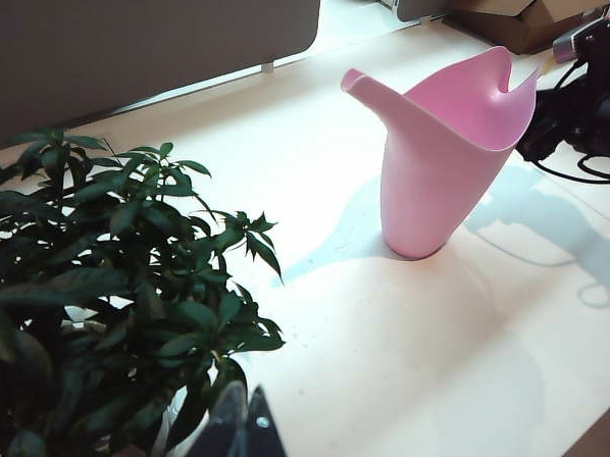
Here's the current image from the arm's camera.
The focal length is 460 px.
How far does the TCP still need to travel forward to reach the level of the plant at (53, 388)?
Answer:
4.3 centimetres more.
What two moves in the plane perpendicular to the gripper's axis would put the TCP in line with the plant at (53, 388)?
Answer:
You'd move 7.0 centimetres to the left and 4.5 centimetres down.
